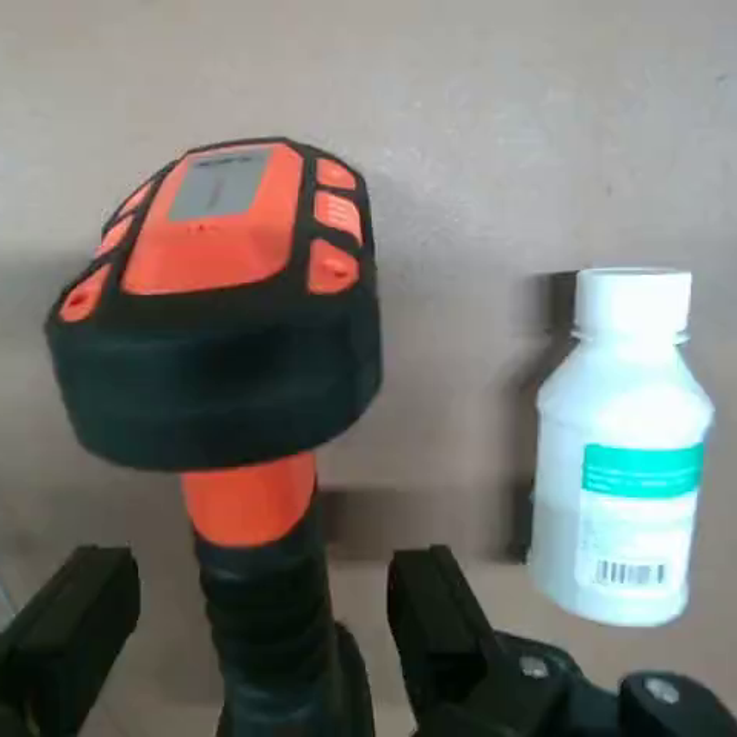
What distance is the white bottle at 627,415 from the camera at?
6.2 in
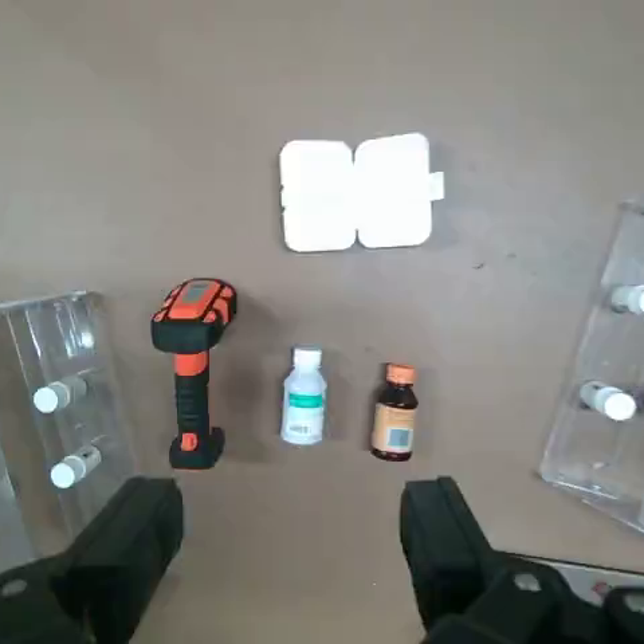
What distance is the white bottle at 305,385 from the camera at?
21.2 in
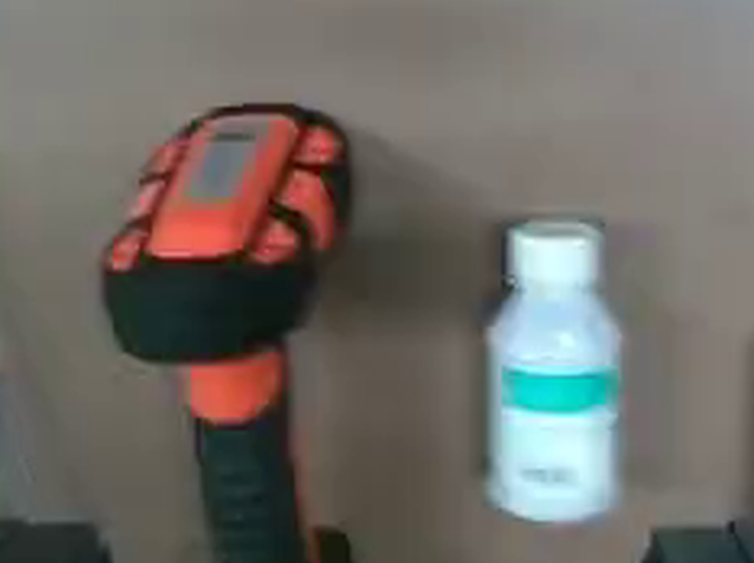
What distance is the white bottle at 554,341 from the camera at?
16.7 in
